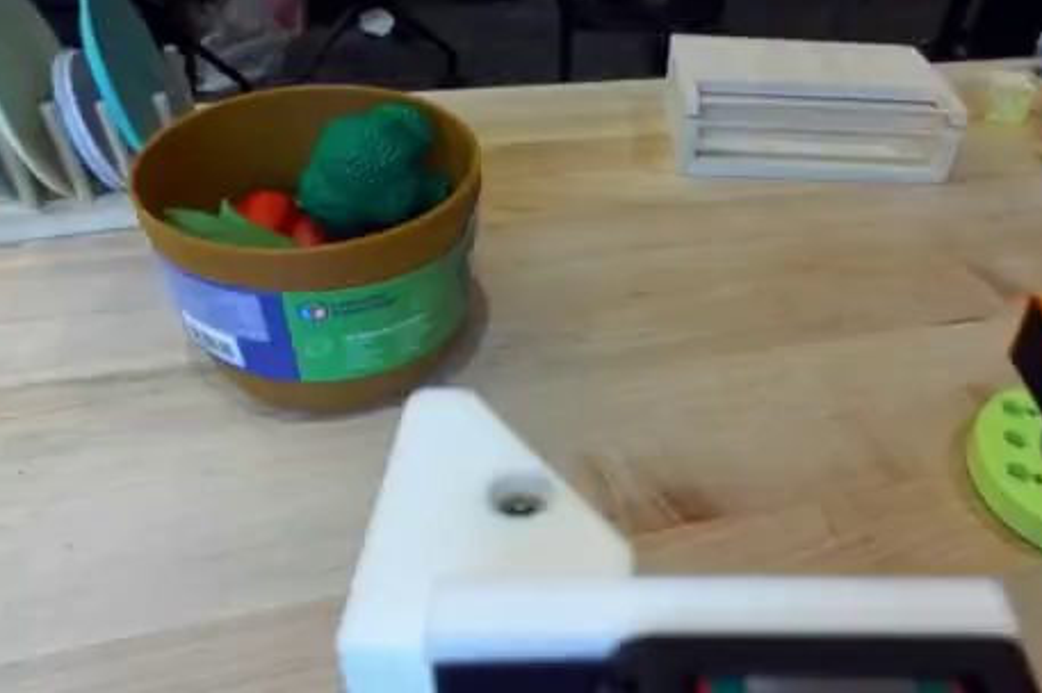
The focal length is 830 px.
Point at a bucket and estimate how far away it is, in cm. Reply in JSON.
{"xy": [327, 320], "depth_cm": 32.4}
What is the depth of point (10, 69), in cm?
41.1
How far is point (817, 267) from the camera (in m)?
0.480
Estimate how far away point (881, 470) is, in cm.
36.6
